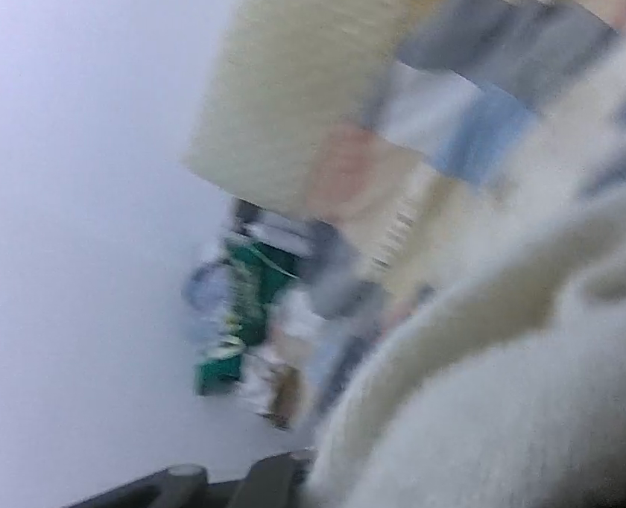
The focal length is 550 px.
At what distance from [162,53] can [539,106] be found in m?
1.09

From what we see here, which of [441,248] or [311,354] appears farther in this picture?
[311,354]

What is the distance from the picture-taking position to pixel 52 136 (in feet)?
5.28

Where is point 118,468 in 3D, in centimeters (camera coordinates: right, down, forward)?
(-56.8, 59.1, 141.6)

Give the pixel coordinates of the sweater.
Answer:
(557,375)

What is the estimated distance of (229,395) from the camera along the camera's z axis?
1.64 metres

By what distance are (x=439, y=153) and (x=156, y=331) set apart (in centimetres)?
121.1

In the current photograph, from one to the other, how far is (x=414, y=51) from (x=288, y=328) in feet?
2.31

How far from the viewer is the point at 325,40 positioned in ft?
3.97

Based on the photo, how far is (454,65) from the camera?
792 millimetres

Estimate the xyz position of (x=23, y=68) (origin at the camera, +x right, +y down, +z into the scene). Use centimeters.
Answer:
(-90.5, -58.1, 147.3)

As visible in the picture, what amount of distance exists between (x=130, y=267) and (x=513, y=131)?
4.817 ft

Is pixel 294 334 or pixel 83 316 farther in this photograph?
pixel 83 316

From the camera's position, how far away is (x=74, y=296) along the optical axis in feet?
5.51

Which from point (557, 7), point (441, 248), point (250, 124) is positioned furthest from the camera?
point (250, 124)

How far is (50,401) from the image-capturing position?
1.45 meters

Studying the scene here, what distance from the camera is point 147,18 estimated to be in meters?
1.33

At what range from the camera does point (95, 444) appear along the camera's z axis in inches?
56.44
